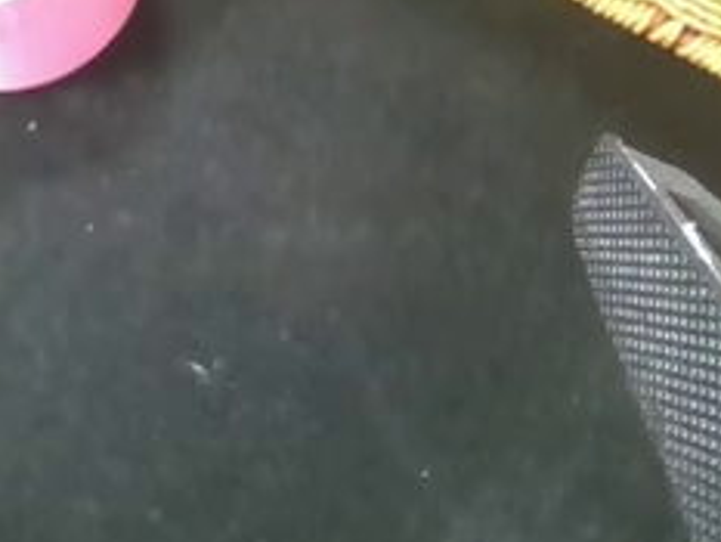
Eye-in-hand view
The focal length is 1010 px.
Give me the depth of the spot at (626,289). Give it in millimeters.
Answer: 123
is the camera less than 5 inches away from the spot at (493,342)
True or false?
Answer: False
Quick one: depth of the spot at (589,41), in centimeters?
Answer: 28.7
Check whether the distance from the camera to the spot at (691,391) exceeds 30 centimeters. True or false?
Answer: False
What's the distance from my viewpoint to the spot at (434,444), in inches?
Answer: 10.1
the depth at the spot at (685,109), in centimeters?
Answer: 28.2
